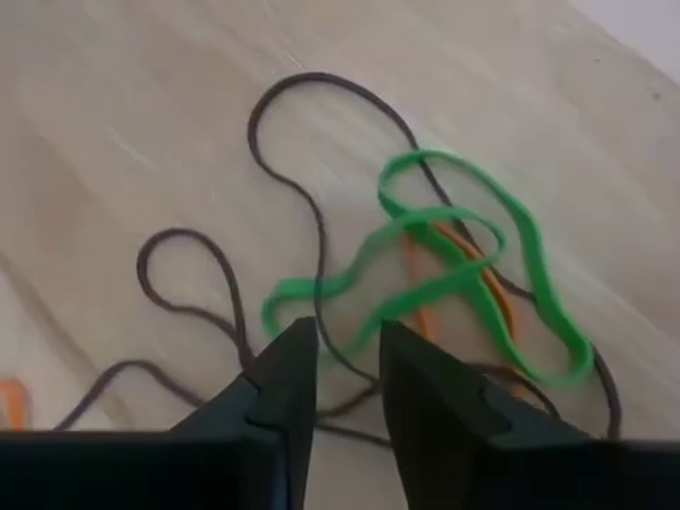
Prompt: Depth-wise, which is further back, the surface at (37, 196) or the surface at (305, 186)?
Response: The surface at (37, 196)

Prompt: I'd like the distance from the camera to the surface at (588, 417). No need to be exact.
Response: 128 mm

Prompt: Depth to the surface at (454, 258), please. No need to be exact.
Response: 135 mm

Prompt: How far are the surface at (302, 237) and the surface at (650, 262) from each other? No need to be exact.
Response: 95 mm

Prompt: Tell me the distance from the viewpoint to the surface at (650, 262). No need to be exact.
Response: 125 mm

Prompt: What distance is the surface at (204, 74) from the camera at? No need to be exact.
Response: 152 mm

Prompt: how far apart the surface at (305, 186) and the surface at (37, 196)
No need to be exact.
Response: 109 mm

